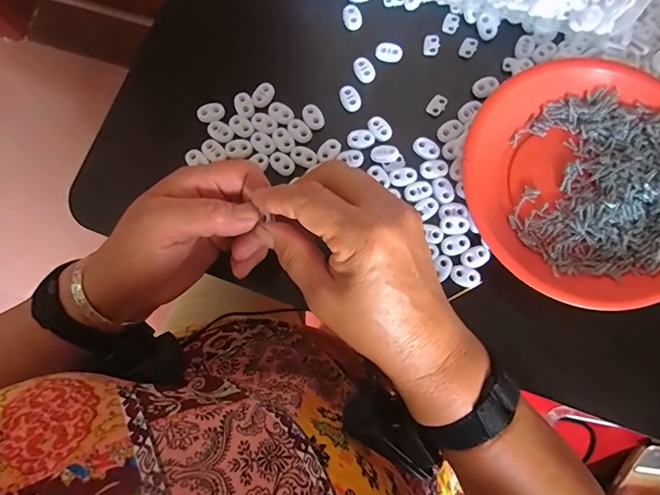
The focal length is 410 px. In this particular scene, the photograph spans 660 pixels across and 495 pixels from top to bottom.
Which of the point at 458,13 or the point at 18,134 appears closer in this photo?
the point at 458,13

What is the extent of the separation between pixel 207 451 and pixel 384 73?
0.314 metres

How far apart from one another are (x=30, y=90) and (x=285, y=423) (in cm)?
150.5

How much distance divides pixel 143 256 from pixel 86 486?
0.372 ft

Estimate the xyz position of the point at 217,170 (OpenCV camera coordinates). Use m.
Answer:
(-0.068, -0.047, 0.247)

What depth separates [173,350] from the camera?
0.284 m

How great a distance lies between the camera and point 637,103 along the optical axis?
0.329 m

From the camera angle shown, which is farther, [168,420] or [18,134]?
[18,134]

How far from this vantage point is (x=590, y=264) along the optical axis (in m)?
0.316

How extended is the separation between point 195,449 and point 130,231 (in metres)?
0.122

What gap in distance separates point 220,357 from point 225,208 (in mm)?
164

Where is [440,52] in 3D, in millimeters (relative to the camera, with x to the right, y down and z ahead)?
(96, -171, 358)

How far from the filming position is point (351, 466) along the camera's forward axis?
224 mm

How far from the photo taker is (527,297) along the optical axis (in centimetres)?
45.5

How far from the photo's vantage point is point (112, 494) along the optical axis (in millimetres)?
186

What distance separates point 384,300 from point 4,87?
1557mm

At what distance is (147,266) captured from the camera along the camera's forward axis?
23.5 cm

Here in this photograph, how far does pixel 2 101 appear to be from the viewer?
124.9 cm

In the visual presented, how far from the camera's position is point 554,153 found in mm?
336

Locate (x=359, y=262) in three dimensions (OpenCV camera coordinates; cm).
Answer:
(1.4, 0.7, 19.7)

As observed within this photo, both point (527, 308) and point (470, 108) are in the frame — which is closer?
point (470, 108)

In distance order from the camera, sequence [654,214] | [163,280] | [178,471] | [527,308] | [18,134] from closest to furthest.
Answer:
1. [178,471]
2. [163,280]
3. [654,214]
4. [527,308]
5. [18,134]

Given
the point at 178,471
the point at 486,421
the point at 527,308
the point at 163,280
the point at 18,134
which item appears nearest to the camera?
the point at 178,471
